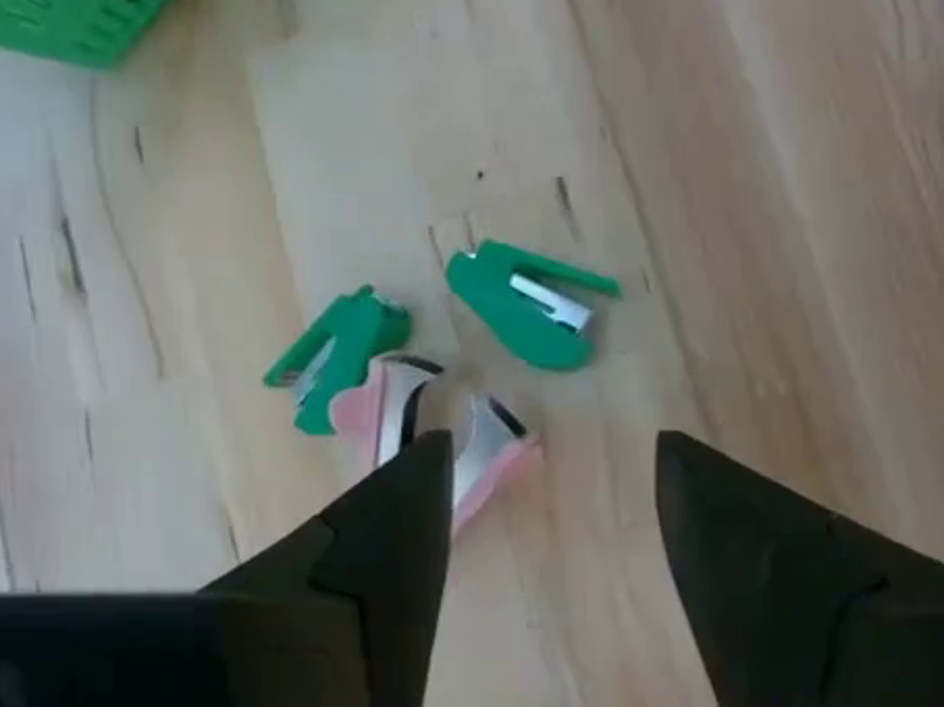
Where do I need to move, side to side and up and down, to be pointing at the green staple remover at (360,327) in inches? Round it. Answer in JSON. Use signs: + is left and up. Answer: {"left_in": 2, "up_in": 0}
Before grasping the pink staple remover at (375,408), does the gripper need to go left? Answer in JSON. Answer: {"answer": true}
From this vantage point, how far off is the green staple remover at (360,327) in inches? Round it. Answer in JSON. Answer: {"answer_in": 7}
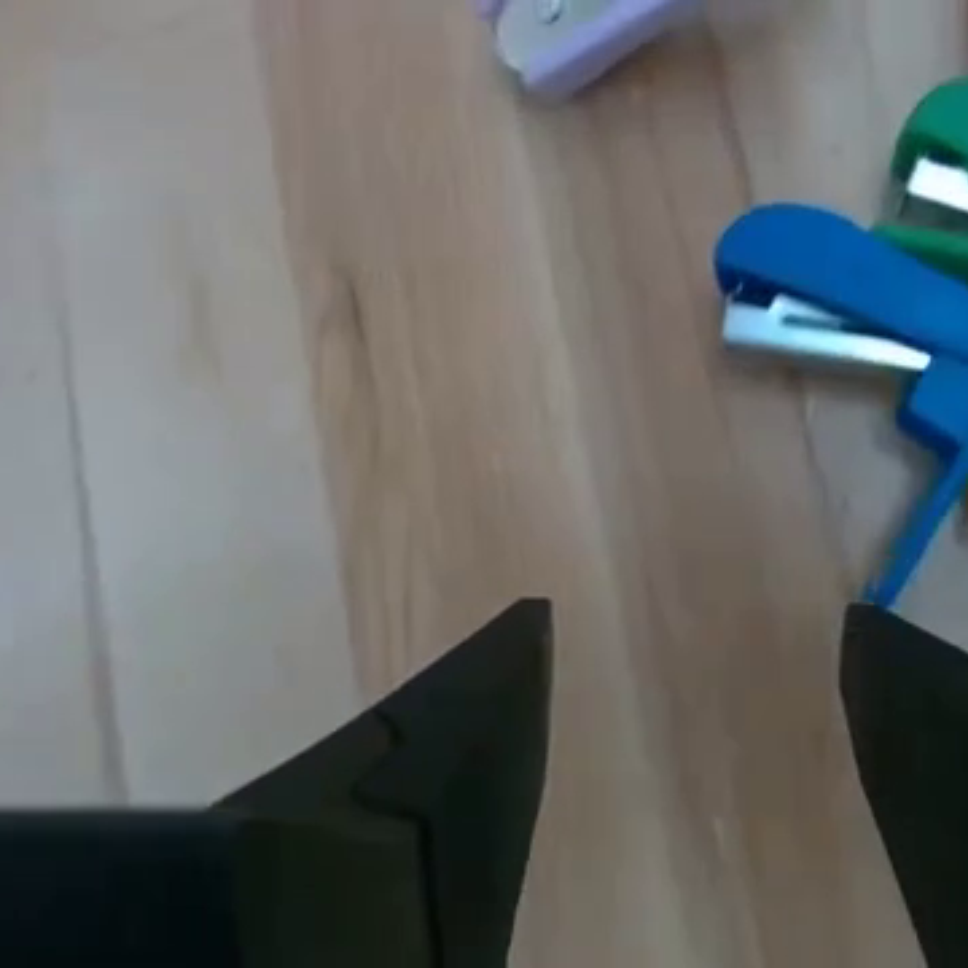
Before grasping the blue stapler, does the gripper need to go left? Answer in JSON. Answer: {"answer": false}
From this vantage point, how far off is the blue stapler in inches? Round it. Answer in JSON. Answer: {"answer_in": 5}
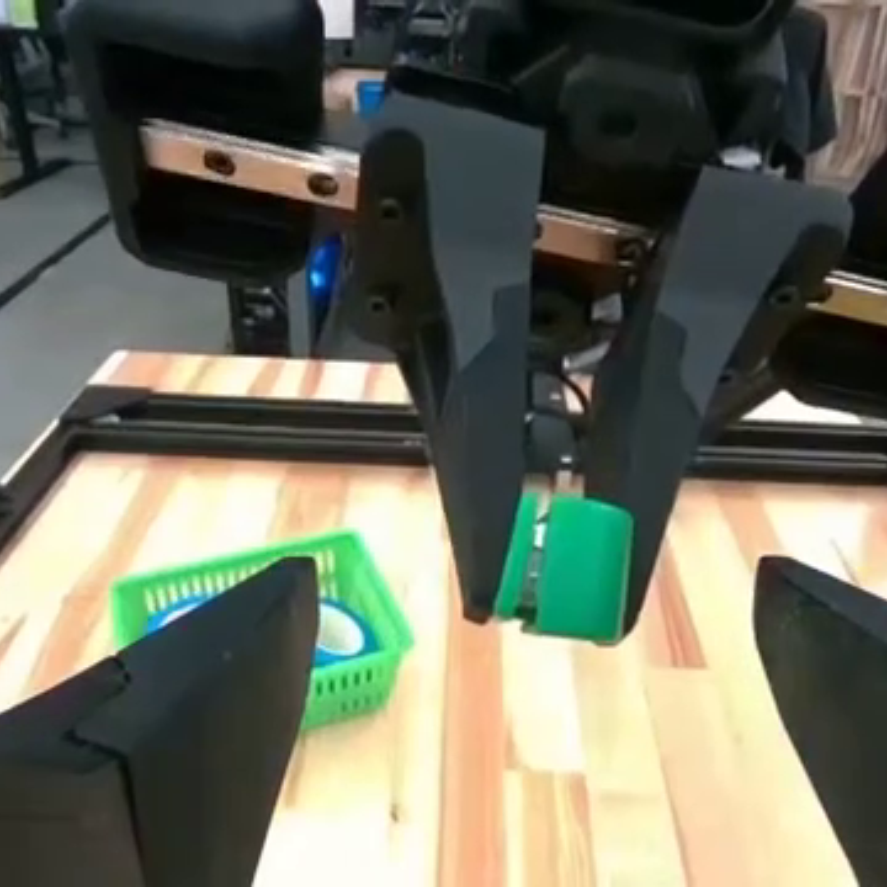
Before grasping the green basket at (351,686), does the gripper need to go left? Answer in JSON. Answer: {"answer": true}
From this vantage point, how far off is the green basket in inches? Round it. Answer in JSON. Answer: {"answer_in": 17}
